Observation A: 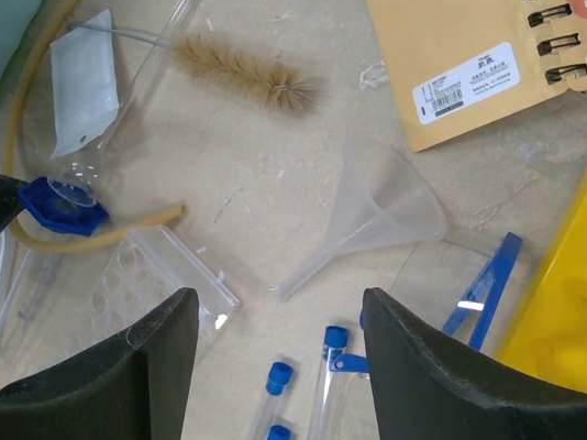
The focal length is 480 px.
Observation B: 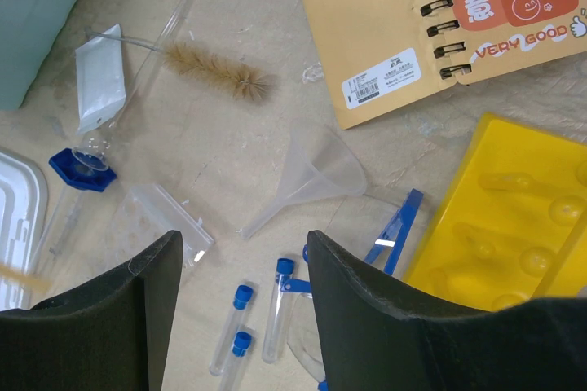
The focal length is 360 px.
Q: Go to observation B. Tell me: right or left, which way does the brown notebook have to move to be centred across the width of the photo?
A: Left.
